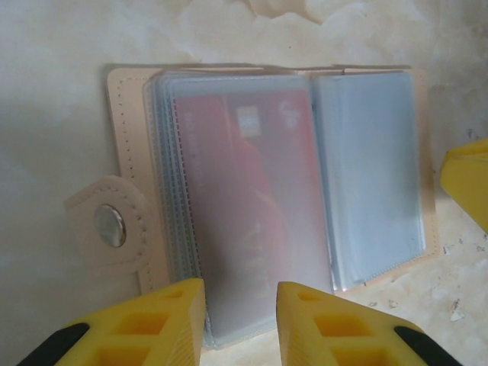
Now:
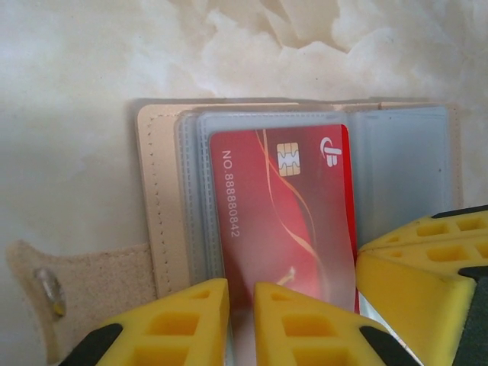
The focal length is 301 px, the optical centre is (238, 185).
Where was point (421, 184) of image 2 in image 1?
[391, 150]
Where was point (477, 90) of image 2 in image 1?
[451, 67]
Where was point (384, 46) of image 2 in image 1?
[357, 20]
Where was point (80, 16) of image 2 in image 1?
out of view
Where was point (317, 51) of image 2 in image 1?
[291, 21]
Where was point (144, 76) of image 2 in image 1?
[125, 36]
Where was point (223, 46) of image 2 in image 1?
[199, 13]
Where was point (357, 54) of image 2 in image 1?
[330, 26]
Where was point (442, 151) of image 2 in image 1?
[413, 120]
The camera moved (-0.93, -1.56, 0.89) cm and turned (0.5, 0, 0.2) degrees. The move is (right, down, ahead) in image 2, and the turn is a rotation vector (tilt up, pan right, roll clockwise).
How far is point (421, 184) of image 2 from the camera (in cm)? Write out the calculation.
In image 1: (391, 150)
Lens distortion: small
Without the rotation = (391, 150) rotated by (-0.5, 0, -0.2) degrees = (391, 152)
Shift in y = 152 - 184 = -32 px
Pixels from centre = 152 - 185 = -33 px
Depth = (focal length · move down - pixels from centre · move ahead) / shift = (301 · (-1.56) - (-33) · 0.89) / (-32) = (-469.56 - (-29.37)) / (-32) = -440.19 / (-32) = 13.8 cm
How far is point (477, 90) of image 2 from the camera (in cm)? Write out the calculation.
In image 1: (451, 67)
Lens distortion: small
Without the rotation = (451, 67) rotated by (-0.5, 0, -0.2) degrees = (450, 69)
Shift in x = 450 - 477 = -27 px
Pixels from centre = 450 - 238 = 212 px
Depth = (focal length · move right - pixels from centre · move ahead) / shift = (301 · (-0.93) - 212 · 0.89) / (-27) = (-279.93 - 188.68) / (-27) = -468.61 / (-27) = 17.4 cm
